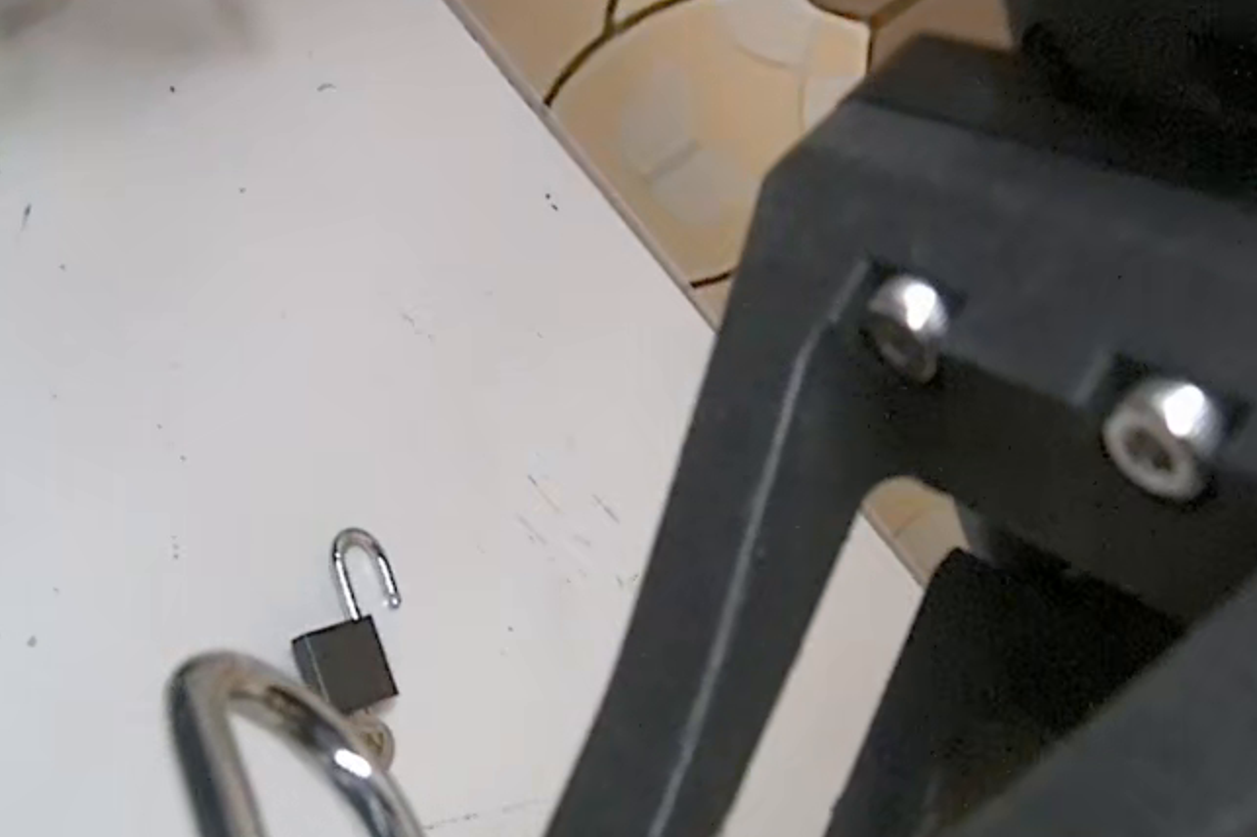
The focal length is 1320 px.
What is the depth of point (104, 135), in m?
0.44
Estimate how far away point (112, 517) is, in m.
0.40
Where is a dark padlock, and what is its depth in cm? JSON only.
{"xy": [345, 663], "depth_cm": 43.6}
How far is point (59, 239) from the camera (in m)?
0.42
